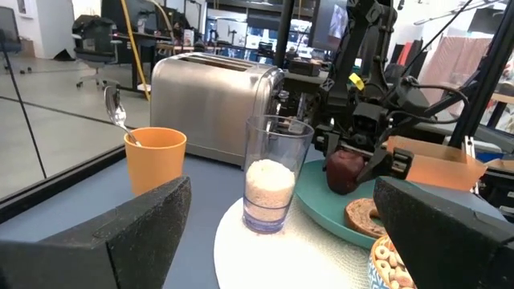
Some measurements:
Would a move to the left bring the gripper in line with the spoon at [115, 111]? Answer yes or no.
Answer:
yes
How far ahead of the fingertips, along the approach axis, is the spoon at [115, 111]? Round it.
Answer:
23 cm
